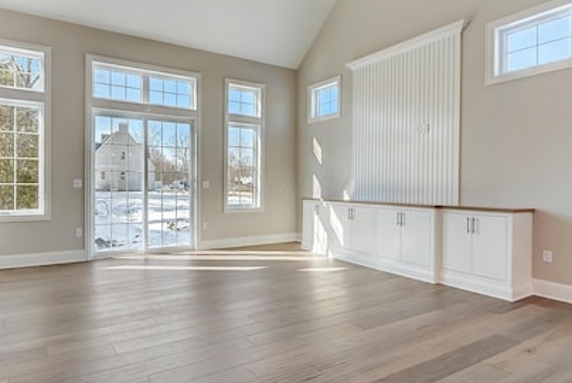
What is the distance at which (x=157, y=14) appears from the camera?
18.1 ft

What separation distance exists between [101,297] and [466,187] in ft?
13.9

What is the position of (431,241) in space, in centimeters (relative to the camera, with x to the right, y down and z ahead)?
(162, 57, 461)

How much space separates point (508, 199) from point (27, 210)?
5918mm

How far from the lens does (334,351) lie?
266 centimetres

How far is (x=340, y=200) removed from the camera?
5917 millimetres

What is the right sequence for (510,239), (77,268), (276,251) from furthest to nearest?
(276,251) → (77,268) → (510,239)

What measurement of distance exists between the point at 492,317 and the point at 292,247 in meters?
3.71

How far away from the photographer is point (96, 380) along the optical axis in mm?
2136

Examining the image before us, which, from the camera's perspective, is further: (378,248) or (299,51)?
(299,51)

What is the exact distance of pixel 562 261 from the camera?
13.4 feet

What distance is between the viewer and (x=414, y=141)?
17.7 feet

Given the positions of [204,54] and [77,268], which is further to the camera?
[204,54]

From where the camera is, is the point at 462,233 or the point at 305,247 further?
the point at 305,247

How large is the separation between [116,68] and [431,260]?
505 cm

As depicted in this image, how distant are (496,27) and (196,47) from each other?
424 centimetres

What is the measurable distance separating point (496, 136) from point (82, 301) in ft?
15.3

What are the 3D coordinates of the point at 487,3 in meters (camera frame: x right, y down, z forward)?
(2.22, -2.10, 4.56)

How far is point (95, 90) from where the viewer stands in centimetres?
539

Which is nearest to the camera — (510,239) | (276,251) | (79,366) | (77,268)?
(79,366)

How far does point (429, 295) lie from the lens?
13.3 feet

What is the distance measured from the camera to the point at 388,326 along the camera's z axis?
316 cm

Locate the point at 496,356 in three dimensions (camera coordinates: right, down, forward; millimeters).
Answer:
(1356, 1078, 2705)
